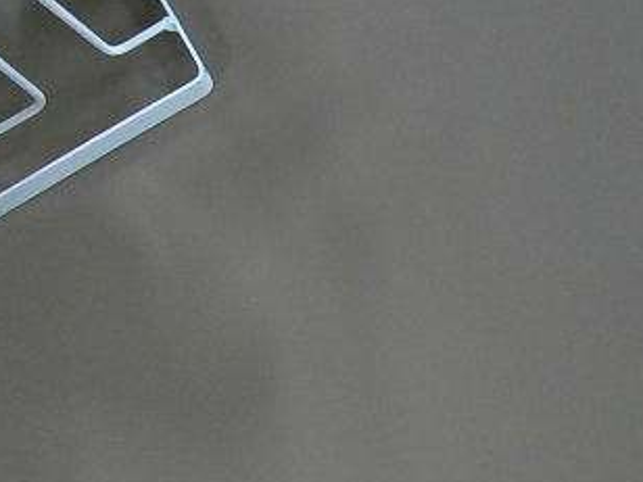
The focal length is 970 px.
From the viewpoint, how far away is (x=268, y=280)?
37.4 centimetres

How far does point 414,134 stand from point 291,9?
0.070 meters

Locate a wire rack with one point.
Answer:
[13, 101]

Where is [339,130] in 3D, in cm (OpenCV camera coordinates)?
(0.7, -4.2, 38.2)

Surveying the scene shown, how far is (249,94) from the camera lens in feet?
1.276

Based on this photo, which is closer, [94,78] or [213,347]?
[213,347]

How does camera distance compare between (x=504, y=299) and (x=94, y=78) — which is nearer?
(x=504, y=299)

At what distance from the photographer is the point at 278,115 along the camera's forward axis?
386mm

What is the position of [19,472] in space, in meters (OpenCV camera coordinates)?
(-0.113, 0.088, 0.371)

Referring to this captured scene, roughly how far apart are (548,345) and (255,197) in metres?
0.125

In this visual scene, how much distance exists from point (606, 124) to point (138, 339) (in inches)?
7.72

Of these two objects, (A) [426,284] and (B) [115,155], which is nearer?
(A) [426,284]

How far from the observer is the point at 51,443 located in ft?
1.221

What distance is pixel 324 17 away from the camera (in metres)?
0.391

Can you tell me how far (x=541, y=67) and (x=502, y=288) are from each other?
0.088 meters

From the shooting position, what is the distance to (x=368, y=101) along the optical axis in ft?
1.255

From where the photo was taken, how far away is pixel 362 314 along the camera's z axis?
366 mm

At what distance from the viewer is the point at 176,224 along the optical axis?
38.3cm
